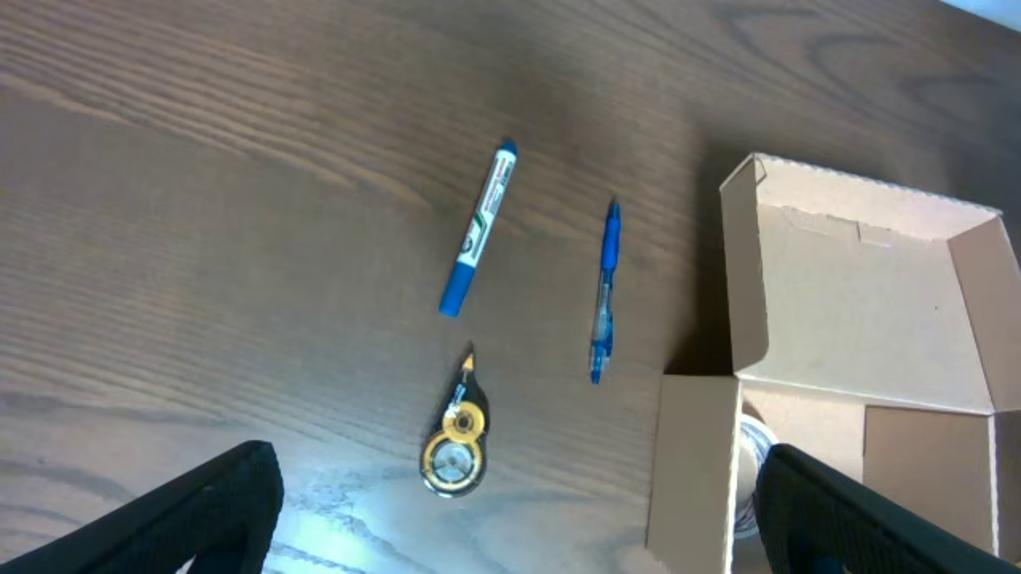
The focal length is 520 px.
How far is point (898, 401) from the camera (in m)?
0.32
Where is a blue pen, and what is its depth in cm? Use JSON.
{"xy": [611, 236], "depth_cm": 41.0}
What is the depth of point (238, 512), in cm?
8.3
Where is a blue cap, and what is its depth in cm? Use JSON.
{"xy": [458, 281], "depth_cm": 37.8}
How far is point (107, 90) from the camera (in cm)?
36.1
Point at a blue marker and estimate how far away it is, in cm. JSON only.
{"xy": [480, 228], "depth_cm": 38.4}
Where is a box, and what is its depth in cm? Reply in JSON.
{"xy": [873, 279], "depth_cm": 34.6}
